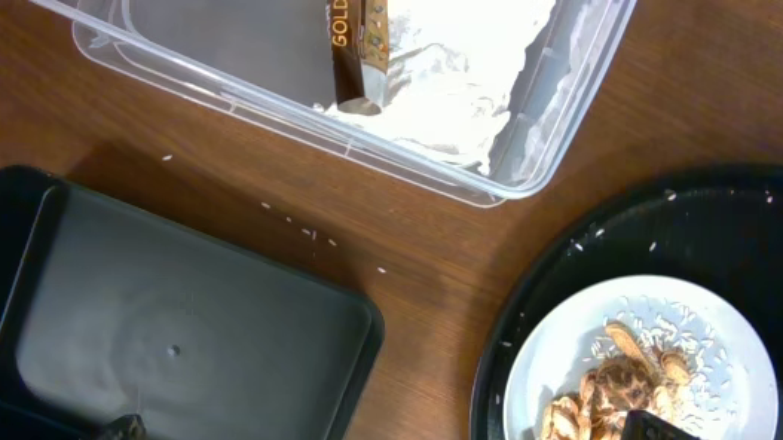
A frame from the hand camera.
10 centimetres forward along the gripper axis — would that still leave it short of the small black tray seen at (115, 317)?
yes
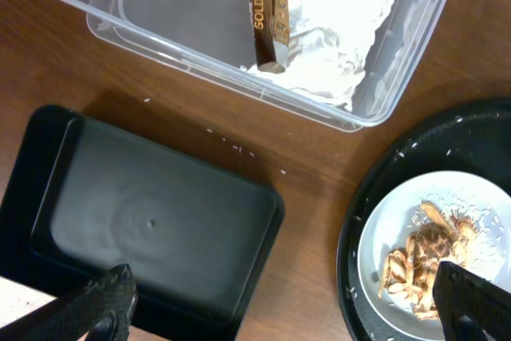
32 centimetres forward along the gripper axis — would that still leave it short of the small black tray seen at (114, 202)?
no
